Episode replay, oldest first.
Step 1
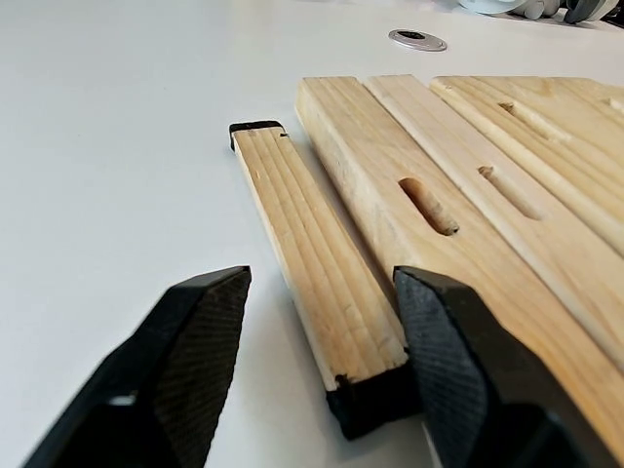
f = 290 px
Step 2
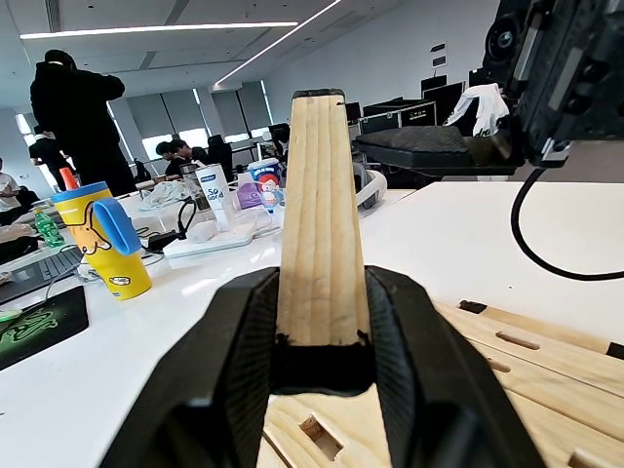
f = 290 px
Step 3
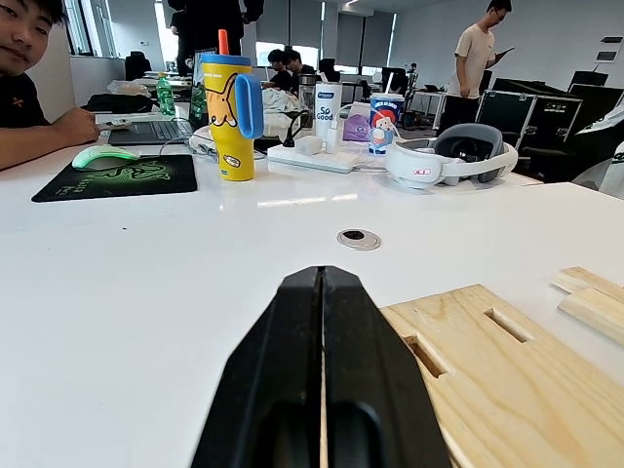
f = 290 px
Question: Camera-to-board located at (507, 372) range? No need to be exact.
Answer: approx. 197 millimeters

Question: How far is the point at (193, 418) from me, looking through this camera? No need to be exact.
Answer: approx. 183 millimeters

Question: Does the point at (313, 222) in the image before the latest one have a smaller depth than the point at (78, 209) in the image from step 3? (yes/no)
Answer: yes

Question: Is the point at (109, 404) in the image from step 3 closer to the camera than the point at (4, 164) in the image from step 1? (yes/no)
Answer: no

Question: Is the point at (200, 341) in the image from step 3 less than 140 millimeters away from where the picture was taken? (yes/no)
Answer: no

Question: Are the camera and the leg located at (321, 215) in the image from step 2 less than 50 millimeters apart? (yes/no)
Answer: no

